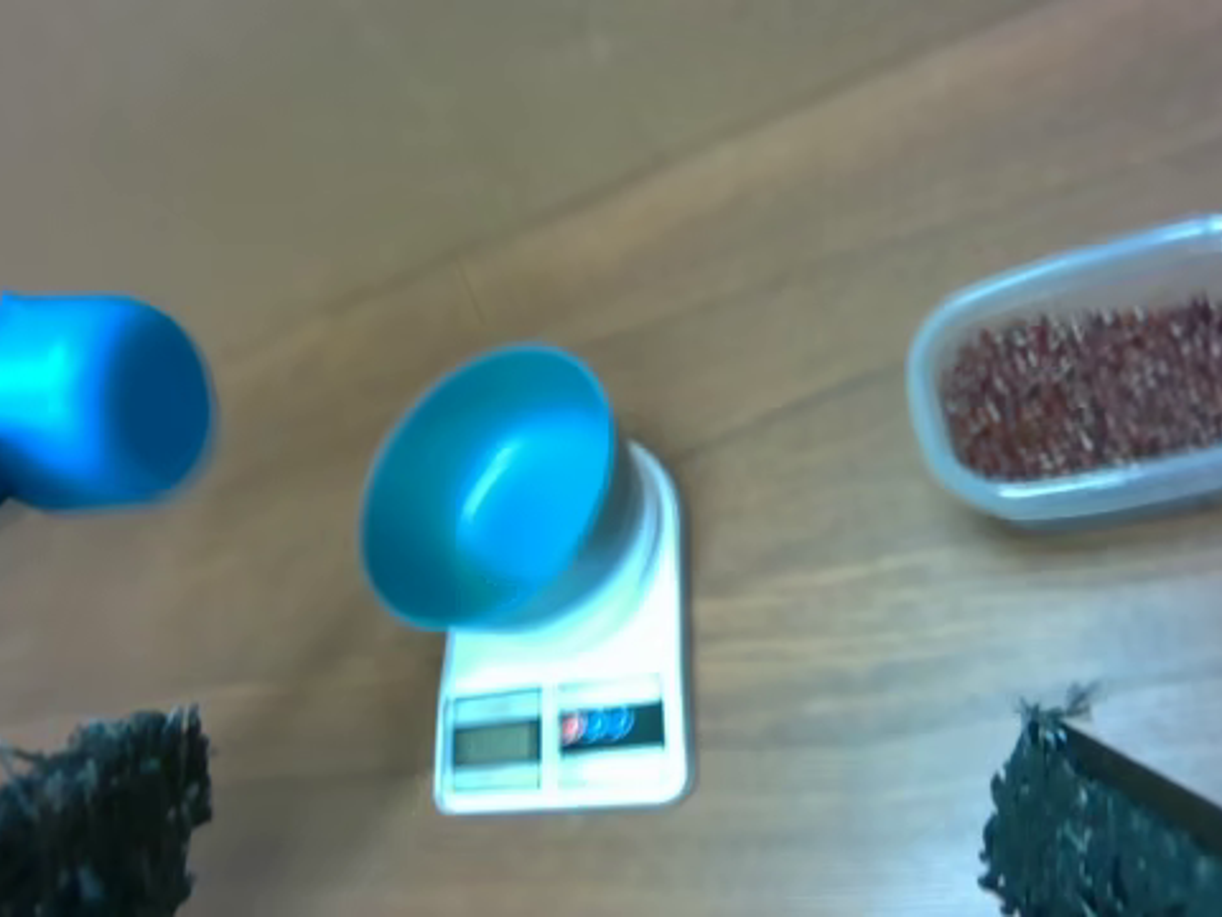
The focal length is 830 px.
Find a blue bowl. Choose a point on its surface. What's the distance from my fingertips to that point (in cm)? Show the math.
Where the fingertips would meet: at (610, 758), depth ≈ 9.5 cm
Blue bowl: at (497, 495), depth ≈ 52.1 cm
Ahead = object depth - fingertip depth = 52.1 - 9.5 = 42.6 cm
Right of the fingertips ≈ -7.2 cm
Down from the fingertips ≈ -0.9 cm
Total distance = √(ahead² + right² + down²) = √(42.6² + (-7.2)² + (-0.9)²) = 43.2 cm
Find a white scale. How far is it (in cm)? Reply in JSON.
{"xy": [563, 691], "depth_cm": 45.3}
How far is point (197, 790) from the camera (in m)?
0.094
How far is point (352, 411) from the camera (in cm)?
71.4
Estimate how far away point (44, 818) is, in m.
0.068
